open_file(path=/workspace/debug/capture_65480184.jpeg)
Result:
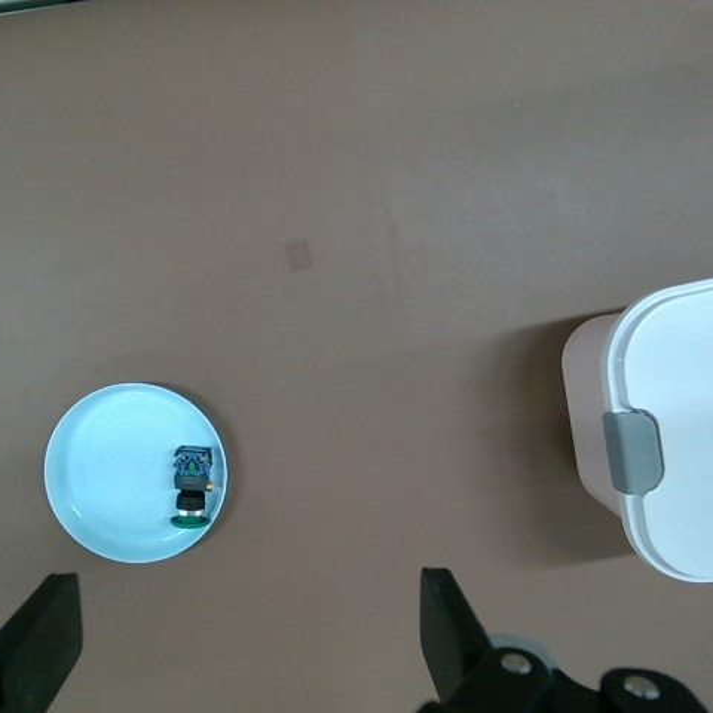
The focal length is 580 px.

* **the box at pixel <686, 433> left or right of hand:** right
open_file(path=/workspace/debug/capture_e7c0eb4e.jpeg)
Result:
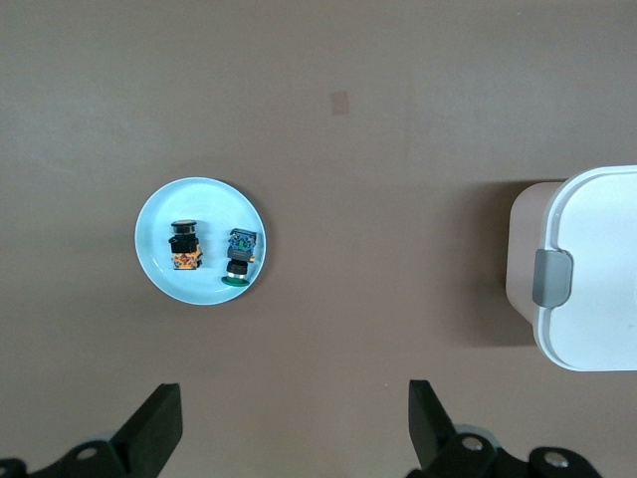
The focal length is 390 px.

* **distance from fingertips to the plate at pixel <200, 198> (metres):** 0.437
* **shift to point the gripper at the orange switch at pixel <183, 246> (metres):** 0.181 to the left and 0.026 up
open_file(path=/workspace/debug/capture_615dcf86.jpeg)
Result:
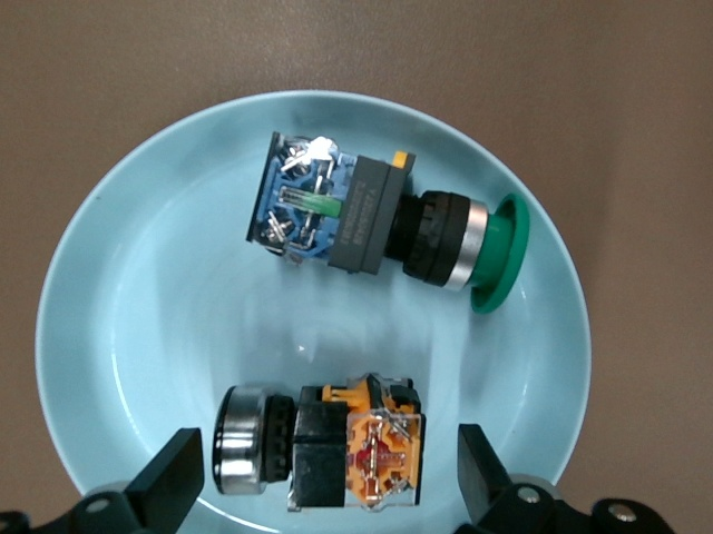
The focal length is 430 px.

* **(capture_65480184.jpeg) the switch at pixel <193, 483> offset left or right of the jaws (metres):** 0.085 to the left
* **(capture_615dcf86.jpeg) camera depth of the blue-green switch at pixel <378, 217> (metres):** 0.123
